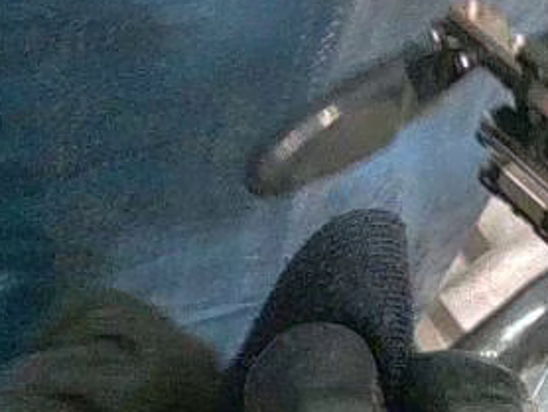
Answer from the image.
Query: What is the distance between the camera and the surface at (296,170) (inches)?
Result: 9.8 inches
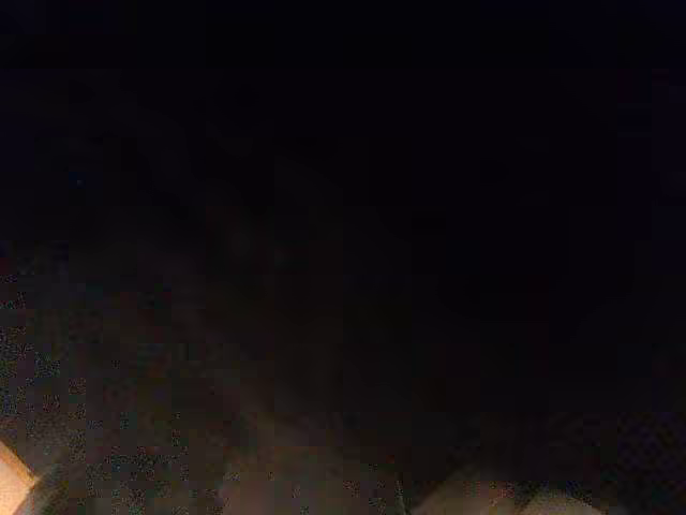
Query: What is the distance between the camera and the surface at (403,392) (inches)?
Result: 3.5 inches
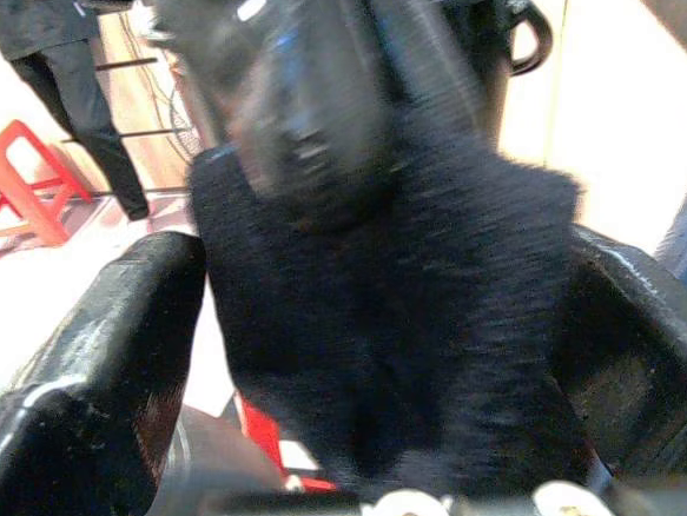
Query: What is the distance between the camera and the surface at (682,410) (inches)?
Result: 2.4 inches
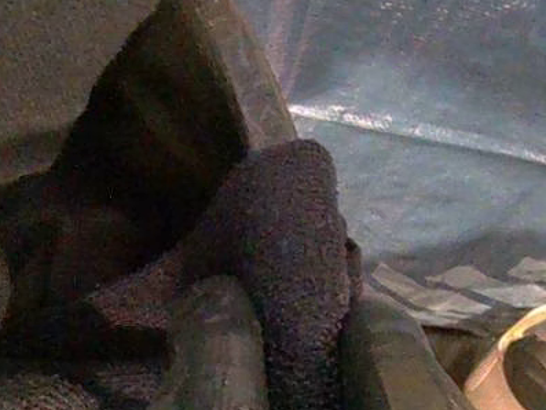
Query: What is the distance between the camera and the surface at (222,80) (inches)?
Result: 4.3 inches
